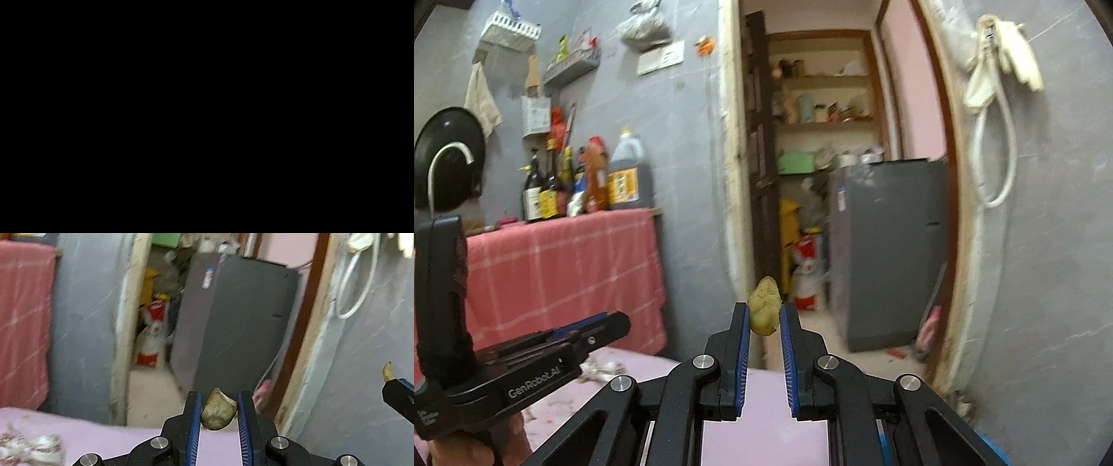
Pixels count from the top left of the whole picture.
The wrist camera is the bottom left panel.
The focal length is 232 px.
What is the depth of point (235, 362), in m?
1.249
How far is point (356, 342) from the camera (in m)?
0.818
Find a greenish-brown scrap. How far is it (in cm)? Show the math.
Position in the image: (218, 414)
Endpoints: (208, 430), (227, 395)
Apparent size = √((227 − 208)² + (430 − 395)²) = 40 px
Physical size ≈ 2.2 cm
Depth = focal length × physical size ÷ apparent size = 232 × 2.2 ÷ 40 = 12.8 cm
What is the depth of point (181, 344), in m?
1.419
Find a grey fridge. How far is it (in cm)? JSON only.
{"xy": [238, 319], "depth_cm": 116.7}
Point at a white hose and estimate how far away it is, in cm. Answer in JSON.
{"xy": [374, 254], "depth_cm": 65.8}
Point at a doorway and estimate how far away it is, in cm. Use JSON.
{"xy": [227, 266], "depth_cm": 105.1}
